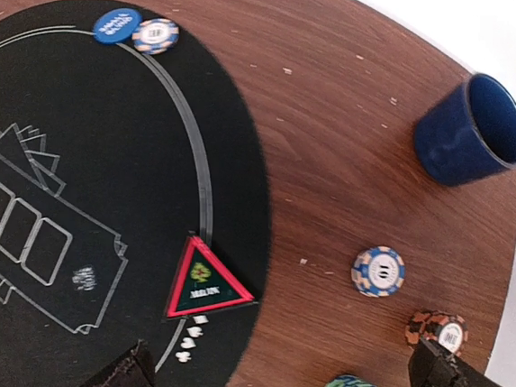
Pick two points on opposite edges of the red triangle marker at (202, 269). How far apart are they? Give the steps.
True size ~ 5.5 cm
Edges: (196, 235), (211, 311)
Apparent size = sqrt((211 - 196)**2 + (311 - 235)**2) = 77 px
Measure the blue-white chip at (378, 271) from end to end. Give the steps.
True size ~ 4.1 cm
Edges: (378, 246), (378, 297)
Apparent size = 297 - 246 = 51 px
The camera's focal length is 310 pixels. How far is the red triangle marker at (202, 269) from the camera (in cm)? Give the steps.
Depth = focal length * true size / apparent size = 310 * 5.5 / 77 = 22.1 cm
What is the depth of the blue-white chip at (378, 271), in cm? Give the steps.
Depth = focal length * true size / apparent size = 310 * 4.1 / 51 = 24.9 cm
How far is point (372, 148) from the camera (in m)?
0.27
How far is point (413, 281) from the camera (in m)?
0.25
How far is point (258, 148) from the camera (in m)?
0.24
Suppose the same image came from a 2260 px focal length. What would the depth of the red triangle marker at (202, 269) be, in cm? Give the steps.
Depth = focal length * true size / apparent size = 2260 * 5.5 / 77 = 161.4 cm
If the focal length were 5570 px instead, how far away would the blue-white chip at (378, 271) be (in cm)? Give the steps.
Depth = focal length * true size / apparent size = 5570 * 4.1 / 51 = 447.8 cm
